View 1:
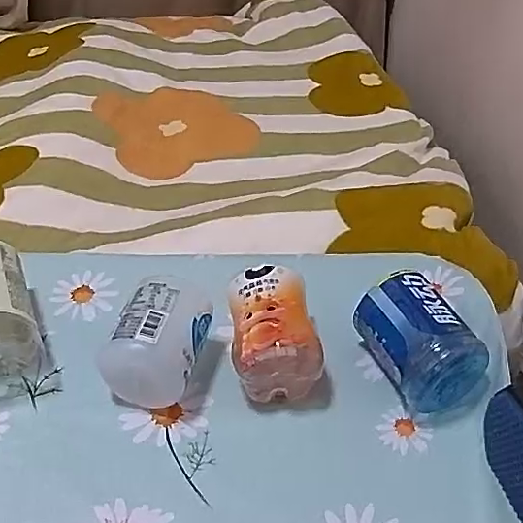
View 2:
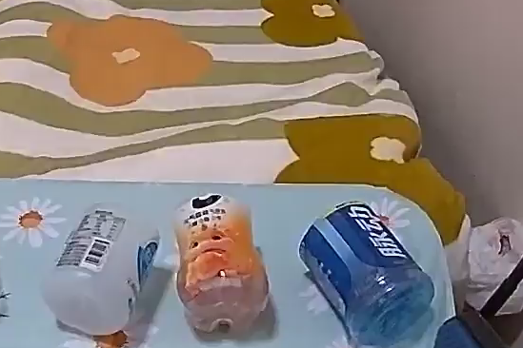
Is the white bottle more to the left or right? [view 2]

Left

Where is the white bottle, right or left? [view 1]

Left

